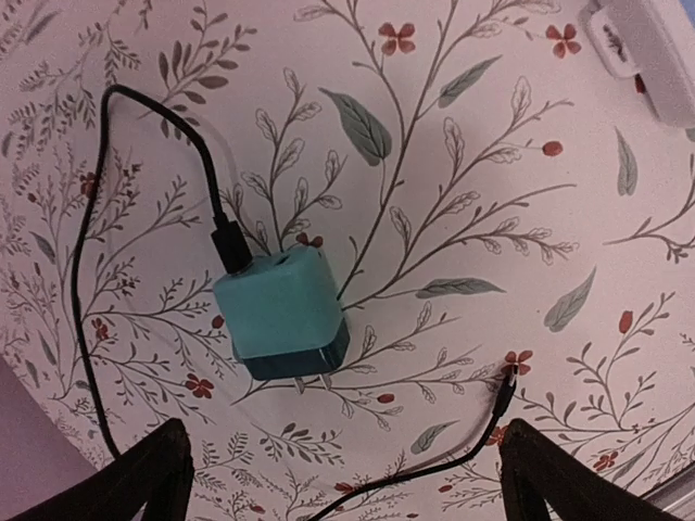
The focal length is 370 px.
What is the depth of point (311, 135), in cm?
13.4
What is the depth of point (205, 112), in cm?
13.9
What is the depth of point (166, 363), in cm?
18.8
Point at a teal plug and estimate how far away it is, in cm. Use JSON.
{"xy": [280, 306], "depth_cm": 12.8}
